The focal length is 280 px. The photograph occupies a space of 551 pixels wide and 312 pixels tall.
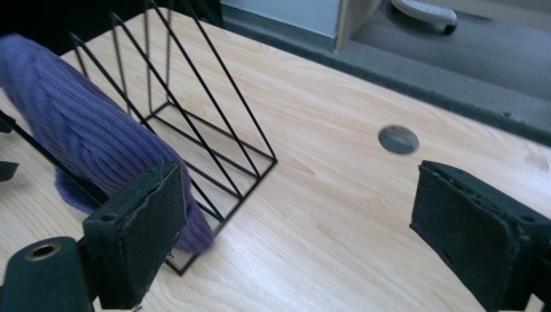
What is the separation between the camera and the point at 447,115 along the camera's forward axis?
1.229 feet

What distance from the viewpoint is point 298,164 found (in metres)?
0.335

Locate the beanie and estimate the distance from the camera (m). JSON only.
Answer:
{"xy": [83, 137], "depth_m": 0.169}

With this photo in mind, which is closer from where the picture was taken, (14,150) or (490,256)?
(490,256)

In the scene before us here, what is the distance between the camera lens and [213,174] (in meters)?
0.328

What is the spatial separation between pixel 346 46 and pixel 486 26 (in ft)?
2.674

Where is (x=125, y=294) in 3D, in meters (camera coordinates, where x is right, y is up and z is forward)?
(-0.035, -0.032, 0.065)

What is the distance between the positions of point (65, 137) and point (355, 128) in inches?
11.99

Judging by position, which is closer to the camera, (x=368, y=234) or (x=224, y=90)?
(x=368, y=234)

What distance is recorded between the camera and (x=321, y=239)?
278 millimetres

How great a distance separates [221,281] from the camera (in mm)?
257

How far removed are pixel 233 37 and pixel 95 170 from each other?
39.7 centimetres

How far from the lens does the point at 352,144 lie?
35.0cm

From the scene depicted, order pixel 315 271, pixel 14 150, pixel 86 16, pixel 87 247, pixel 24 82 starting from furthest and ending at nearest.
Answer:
pixel 86 16
pixel 14 150
pixel 315 271
pixel 24 82
pixel 87 247

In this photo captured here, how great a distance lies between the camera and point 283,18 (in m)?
1.513

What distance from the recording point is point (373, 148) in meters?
0.345

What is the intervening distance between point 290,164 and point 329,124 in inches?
3.26

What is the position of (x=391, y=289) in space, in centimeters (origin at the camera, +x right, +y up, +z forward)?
(10.4, -11.9, 25.0)
